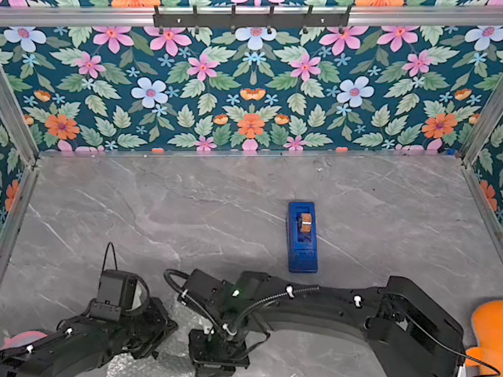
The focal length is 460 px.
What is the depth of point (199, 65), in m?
1.06
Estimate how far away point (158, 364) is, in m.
0.85
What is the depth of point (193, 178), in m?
1.18
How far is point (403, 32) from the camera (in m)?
1.00
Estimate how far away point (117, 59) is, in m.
1.05
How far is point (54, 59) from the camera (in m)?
1.04
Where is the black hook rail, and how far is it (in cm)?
(233, 19), 93.6 cm
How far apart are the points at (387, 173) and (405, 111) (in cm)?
16.2
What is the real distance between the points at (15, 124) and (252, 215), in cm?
64.0
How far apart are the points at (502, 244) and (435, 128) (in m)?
0.33
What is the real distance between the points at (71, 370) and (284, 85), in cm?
79.3
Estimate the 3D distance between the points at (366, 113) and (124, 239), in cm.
68.2
